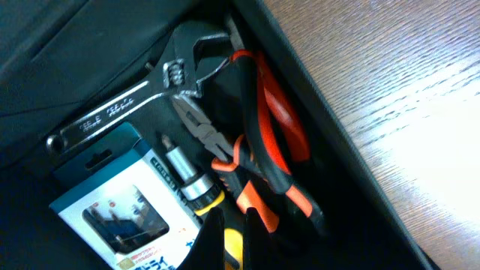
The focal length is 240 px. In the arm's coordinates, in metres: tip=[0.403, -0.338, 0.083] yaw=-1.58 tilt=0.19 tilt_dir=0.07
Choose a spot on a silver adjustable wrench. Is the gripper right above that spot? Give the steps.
Silver adjustable wrench: at (170, 79)
Where the gripper would land: (240, 164)
Error right in the image ≈ -0.045 m
Error up in the image ≈ 0.052 m
Image right, in the arm's axes = (cos(yaw), sin(yaw)) = (cos(-1.58), sin(-1.58)) = (-0.009, -1.000)
Image up, in the arm's axes = (-sin(yaw), cos(yaw)) = (1.000, -0.009)
Move = error right × image right + error up × image up = -0.045 × (-0.009, -1.000) + 0.052 × (1.000, -0.009) = (0.052, 0.045) m
Target = tip + move = (0.403, -0.338) + (0.052, 0.045) = (0.455, -0.293) m
Length of the move = √(0.052² + 0.045²) = 0.069 m
Lined up (within 0.02 m)? 0.069 ≥ 0.02, so no
